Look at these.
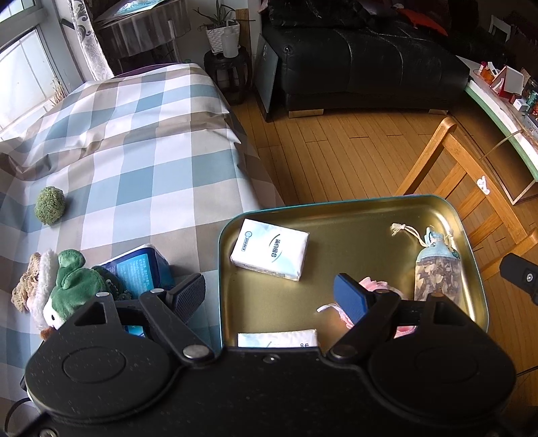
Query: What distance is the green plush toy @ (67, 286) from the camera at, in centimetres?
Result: ~14.2 cm
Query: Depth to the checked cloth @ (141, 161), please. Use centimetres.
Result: ~34.9 cm
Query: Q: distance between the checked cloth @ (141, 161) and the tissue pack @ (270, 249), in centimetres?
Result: ~25.8 cm
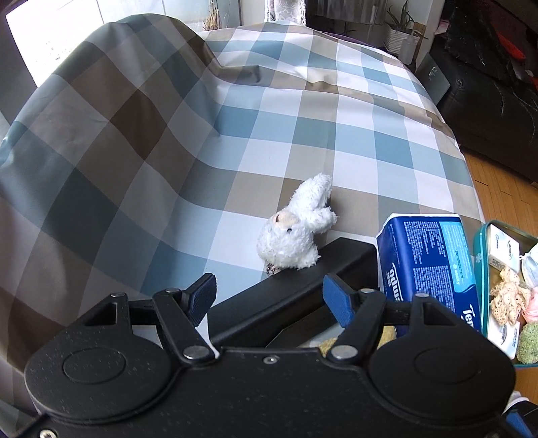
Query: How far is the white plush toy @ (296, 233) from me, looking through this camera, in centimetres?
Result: ~21.9 cm
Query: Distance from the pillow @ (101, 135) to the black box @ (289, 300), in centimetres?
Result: ~22.1 cm
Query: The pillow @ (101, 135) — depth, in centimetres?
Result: ~18.3 cm
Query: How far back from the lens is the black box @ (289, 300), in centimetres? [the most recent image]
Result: ~18.7 cm
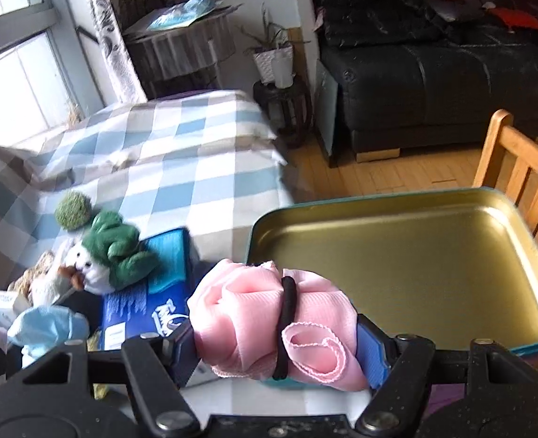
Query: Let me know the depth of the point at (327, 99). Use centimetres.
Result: ~108.8 cm
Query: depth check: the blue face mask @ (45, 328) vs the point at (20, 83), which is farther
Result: The point at (20, 83)
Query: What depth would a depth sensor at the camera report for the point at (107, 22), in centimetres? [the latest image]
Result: ~84.6 cm
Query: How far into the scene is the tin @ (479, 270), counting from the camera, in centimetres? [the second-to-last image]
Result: ~22.7 cm
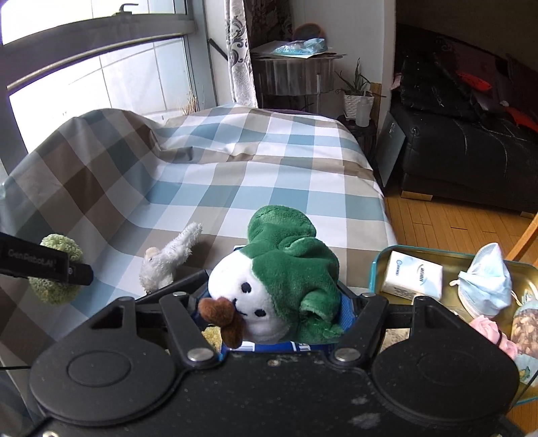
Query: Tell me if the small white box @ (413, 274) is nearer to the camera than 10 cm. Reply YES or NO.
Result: NO
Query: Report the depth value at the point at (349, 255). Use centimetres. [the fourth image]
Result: ~31.4 cm
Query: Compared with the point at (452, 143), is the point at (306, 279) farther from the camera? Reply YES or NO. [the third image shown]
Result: NO
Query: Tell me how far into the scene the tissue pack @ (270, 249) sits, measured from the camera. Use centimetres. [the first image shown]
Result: ~24.8 cm
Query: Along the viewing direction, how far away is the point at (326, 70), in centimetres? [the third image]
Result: ~106.5 cm
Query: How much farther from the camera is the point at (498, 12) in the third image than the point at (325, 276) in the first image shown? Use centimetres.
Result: 113.1 cm
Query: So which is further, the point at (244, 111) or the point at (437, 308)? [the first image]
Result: The point at (244, 111)
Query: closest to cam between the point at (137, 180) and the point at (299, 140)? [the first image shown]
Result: The point at (137, 180)
